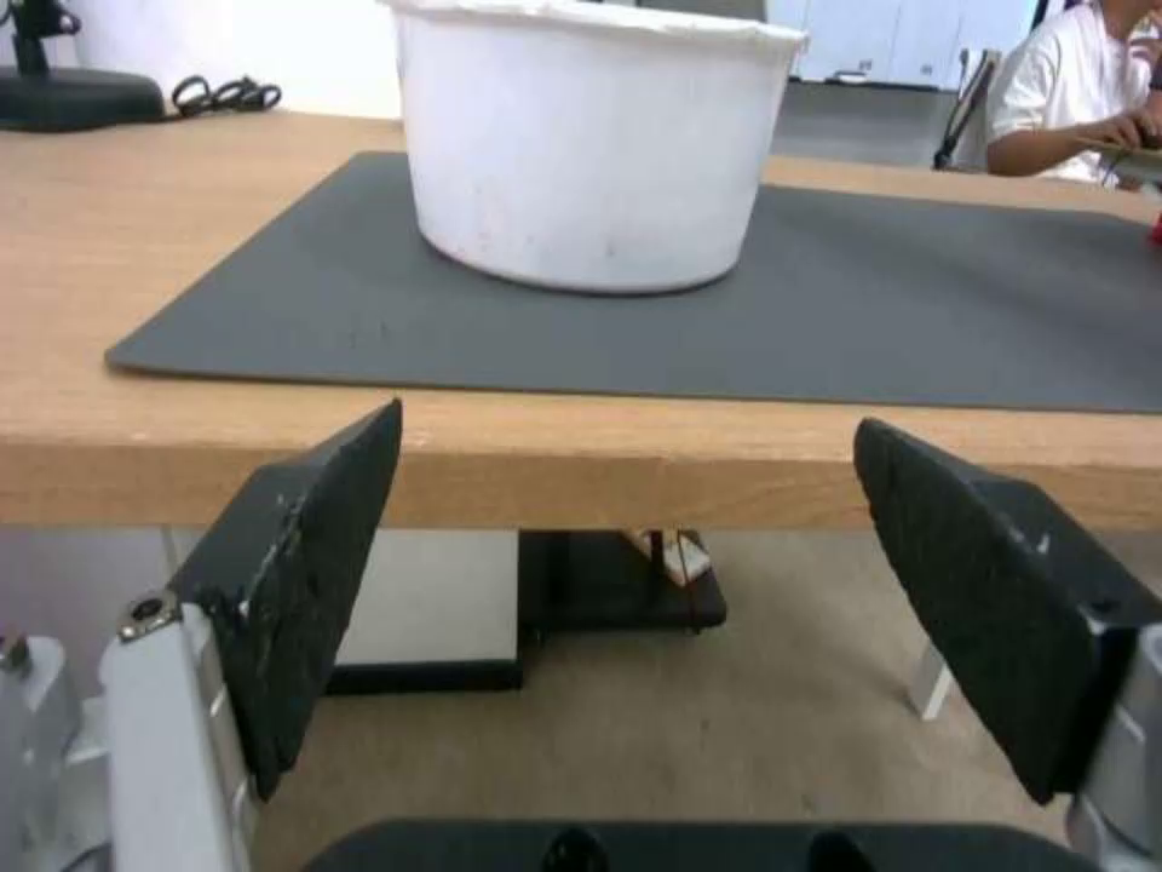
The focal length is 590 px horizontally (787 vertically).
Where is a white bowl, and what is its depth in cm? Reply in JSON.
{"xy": [591, 137], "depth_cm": 25.9}
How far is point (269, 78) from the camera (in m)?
0.745
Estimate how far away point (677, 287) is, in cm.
31.6
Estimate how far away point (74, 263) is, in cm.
28.8
